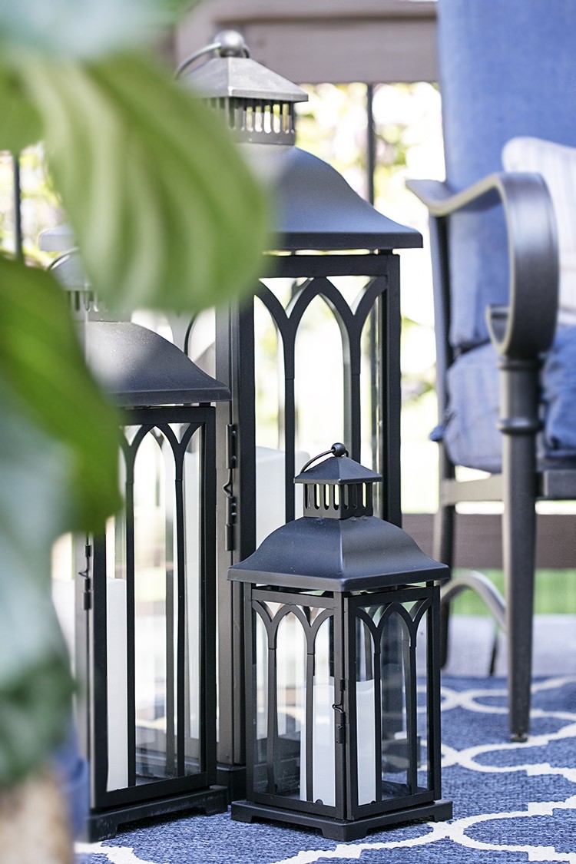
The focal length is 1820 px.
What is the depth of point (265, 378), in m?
1.62
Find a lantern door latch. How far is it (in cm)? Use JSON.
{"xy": [230, 484], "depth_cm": 160.6}
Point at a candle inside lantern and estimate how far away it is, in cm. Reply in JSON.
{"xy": [320, 746], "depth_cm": 153.7}
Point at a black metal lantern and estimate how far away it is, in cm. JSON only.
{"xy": [278, 316], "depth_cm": 162.0}
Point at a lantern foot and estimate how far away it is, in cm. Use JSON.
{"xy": [344, 824], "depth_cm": 150.2}
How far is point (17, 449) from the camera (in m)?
0.77
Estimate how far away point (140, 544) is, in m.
1.54
